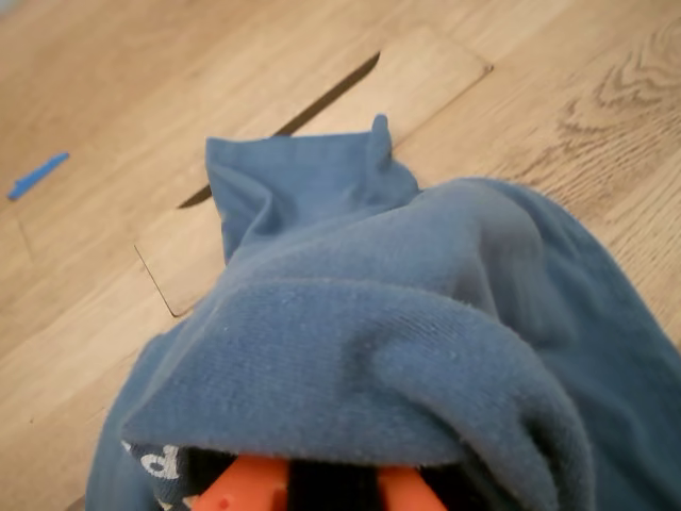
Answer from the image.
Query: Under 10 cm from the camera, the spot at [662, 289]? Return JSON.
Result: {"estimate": false}
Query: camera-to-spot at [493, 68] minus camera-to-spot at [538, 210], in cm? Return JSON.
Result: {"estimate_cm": 8.7}
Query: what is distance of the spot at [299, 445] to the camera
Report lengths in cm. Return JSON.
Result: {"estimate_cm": 7.0}
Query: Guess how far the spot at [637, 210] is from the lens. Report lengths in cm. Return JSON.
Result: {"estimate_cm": 21.8}
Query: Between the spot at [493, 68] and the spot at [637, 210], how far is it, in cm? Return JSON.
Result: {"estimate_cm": 14.9}
